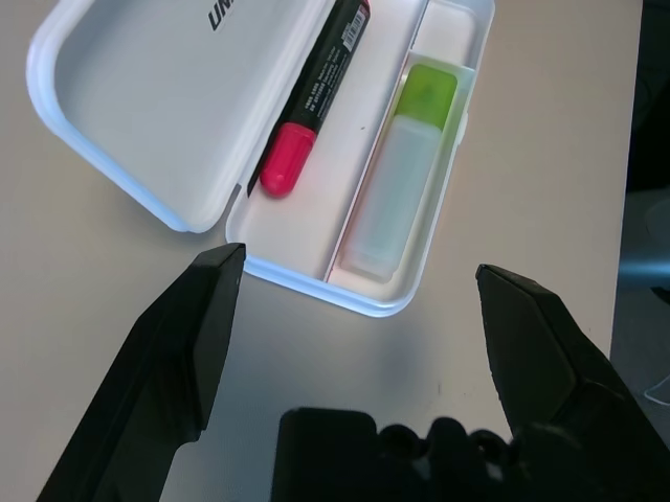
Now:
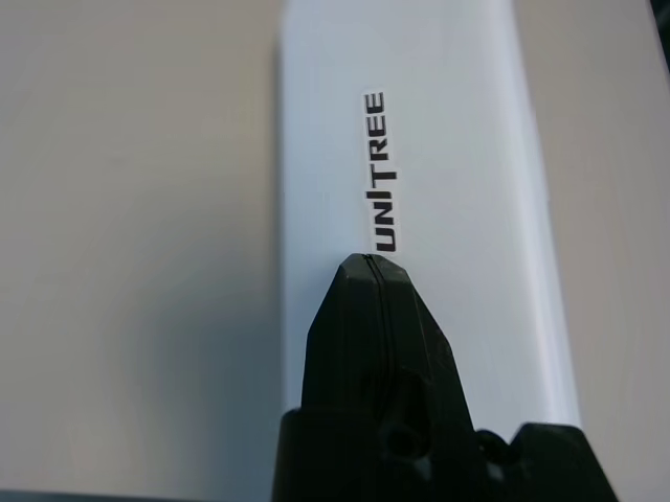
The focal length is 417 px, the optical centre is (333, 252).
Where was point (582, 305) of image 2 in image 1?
[490, 226]
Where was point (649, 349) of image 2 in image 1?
[530, 275]
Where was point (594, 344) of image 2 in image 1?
[487, 255]
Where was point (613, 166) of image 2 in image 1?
[560, 142]
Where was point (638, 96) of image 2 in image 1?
[601, 102]
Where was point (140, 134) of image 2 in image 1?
out of view
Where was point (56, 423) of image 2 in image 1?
[58, 155]
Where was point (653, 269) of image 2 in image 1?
[559, 221]
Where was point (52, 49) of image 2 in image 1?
out of view
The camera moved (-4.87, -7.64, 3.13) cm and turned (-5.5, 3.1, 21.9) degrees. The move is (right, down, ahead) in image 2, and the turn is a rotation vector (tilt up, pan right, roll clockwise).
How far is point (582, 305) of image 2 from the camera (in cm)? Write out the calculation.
In image 1: (490, 226)
Lens distortion: small
With the camera's turn undone = (490, 226) rotated by (5.5, -3.1, -21.9) degrees = (439, 134)
Shift in y = 134 − 305 = -171 px
Pixels from centre = 134 − 252 = -118 px
Depth = (focal length × move down − pixels from centre × move ahead) ÷ shift = (417 × (-7.64) − (-118) × 3.13) ÷ (-171) = (-3185.88 − (-369.34)) ÷ (-171) = -2816.54 ÷ (-171) = 16.5 cm
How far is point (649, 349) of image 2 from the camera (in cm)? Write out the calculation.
In image 1: (530, 275)
Lens distortion: small
With the camera's turn undone = (530, 275) rotated by (5.5, -3.1, -21.9) degrees = (492, 166)
Shift in y = 166 − 349 = -183 px
Pixels from centre = 166 − 252 = -86 px
Depth = (focal length × move down − pixels from centre × move ahead) ÷ shift = (417 × (-7.64) − (-86) × 3.13) ÷ (-183) = (-3185.88 − (-269.18)) ÷ (-183) = -2916.7 ÷ (-183) = 15.9 cm
